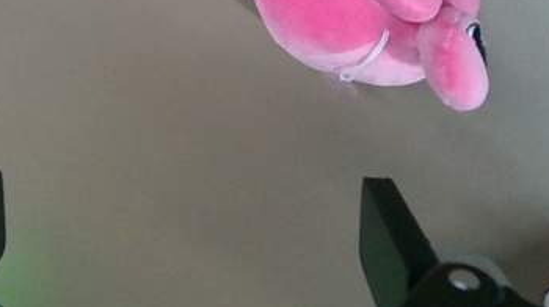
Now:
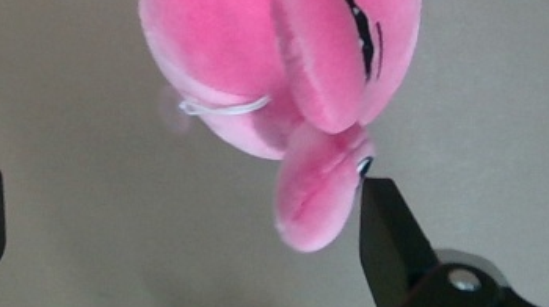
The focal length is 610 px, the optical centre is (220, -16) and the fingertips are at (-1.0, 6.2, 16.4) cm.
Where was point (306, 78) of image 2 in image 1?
out of view
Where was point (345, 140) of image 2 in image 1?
[446, 20]
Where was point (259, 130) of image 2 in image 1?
[398, 57]
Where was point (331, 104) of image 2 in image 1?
[413, 0]
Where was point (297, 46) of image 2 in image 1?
out of view
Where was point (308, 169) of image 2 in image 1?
[436, 52]
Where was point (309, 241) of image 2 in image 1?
[470, 97]
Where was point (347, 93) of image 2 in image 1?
out of view
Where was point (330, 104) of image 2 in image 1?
[412, 0]
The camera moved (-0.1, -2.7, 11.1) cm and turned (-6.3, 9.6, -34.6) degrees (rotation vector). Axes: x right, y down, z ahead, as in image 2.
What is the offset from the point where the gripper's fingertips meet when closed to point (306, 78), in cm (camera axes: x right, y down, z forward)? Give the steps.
In image 1: out of view, so can't triangulate
Depth by eye ≈ 21.4 cm
Right of the camera = (x - centre x) · depth / focal length = (306 - 220) · 21.4 / 610 = 3.0 cm
Down from the camera = (y - centre y) · depth / focal length = (78 - (-16)) · 21.4 / 610 = 3.3 cm
From the fingertips = (right, down, depth) - fingertips = (3.0, 3.3, 21.4) - (-1.0, 6.2, 16.4) = (4.0, -2.9, 5.0) cm
Would the fingertips close on that exact spot? no
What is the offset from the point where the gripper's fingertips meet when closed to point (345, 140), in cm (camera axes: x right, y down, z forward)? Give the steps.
In image 1: (446, 20)
Lens distortion: small
With the camera's turn undone = (446, 20) rotated by (6.3, -9.6, 34.6) degrees = (302, 43)
Parallax in y = 43 - 140 = -97 px
Pixels from centre = 43 - (-16) = 59 px
Depth = (focal length · move down - pixels from centre · move ahead) / parallax = (610 · (-2.7) - 59 · 11.1) / (-97) = (-1647 - 654.9) / (-97) = -2301.9 / (-97) = 23.7 cm
Right of the camera = (x - centre x) · depth / focal length = (345 - 220) · 23.7 / 610 = 4.9 cm
Down from the camera = (y - centre y) · depth / focal length = (140 - (-16)) · 23.7 / 610 = 6.1 cm
From the fingertips = (right, down, depth) - fingertips = (4.9, 6.1, 23.7) - (-1.0, 6.2, 16.4) = (5.9, -0.1, 7.3) cm
Would the fingertips close on that exact spot? no
